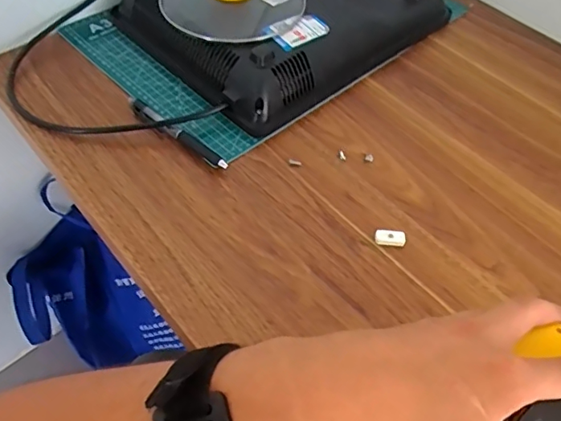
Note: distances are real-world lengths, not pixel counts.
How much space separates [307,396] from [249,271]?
0.223 meters

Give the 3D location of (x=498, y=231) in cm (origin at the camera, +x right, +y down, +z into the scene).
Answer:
(20.0, 2.0, 46.9)

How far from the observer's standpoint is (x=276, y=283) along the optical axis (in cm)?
42.0

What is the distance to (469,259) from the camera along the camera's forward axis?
0.447 metres

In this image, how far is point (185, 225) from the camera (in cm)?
45.0

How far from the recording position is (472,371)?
0.732 ft

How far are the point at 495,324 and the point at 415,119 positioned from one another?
1.142 ft

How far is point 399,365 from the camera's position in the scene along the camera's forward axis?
0.213 m

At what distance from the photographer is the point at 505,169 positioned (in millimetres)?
525

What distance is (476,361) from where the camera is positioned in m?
0.225

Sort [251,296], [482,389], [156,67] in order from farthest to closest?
[156,67], [251,296], [482,389]

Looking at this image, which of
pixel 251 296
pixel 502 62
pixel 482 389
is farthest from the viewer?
pixel 502 62

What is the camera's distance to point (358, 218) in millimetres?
464

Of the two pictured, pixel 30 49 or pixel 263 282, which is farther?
pixel 30 49

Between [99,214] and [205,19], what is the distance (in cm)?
28.8

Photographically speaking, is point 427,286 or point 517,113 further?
point 517,113

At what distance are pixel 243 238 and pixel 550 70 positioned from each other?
1.528ft

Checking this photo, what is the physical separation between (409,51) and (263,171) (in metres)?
0.273

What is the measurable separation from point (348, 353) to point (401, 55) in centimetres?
49.4

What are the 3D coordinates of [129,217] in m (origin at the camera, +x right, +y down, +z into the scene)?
(-0.133, 0.006, 0.449)

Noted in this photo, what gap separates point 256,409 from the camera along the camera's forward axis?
21.3 centimetres

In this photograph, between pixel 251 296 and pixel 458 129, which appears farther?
pixel 458 129

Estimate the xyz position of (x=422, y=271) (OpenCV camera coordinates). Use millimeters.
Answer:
(121, 52, 437)
